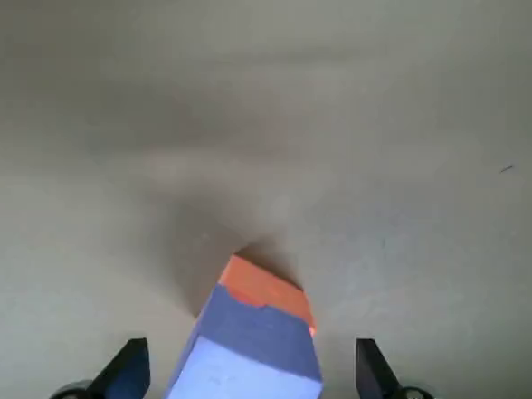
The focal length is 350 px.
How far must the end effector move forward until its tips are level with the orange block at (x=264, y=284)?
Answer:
7.6 cm
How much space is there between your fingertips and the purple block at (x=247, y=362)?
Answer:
1.9 cm
